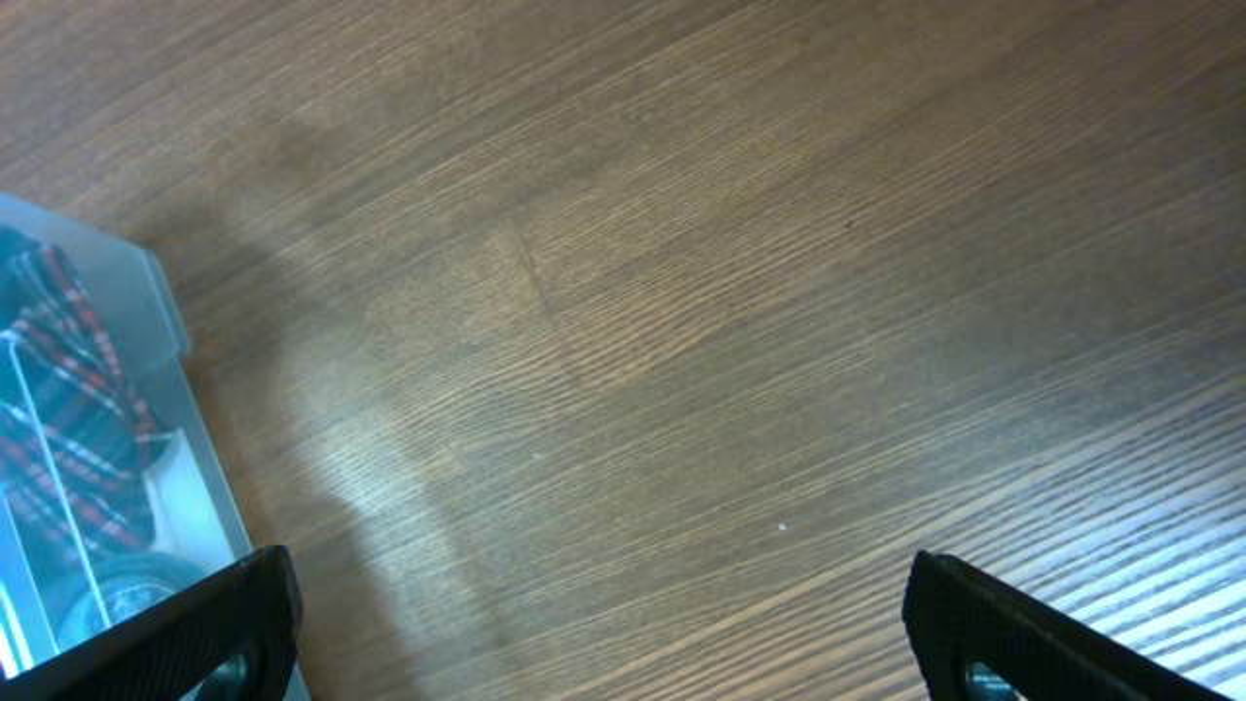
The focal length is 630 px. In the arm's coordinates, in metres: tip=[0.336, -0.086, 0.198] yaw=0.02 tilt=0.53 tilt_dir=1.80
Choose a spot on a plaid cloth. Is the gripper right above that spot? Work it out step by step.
Plaid cloth: pixel (106, 437)
Going straight down, the gripper lands at: (672, 461)
Gap right in the image ≈ -0.249 m
Gap up in the image ≈ 0.011 m
Image right, in the arm's axes = (cos(yaw), sin(yaw)) = (cos(0.02), sin(0.02)) = (1.000, 0.020)
Image up, in the arm's axes = (-sin(yaw), cos(yaw)) = (-0.020, 1.000)
Move = gap right × image right + gap up × image up = -0.249 × (1.000, 0.020) + 0.011 × (-0.020, 1.000) = (-0.249, 0.006) m
Goal = tip + move = (0.336, -0.086) + (-0.249, 0.006) = (0.087, -0.080) m
Distance to move = √((-0.249)² + 0.006²) = 0.249 m
Lined up (within 0.02 m)? 0.249 ≥ 0.02, so no
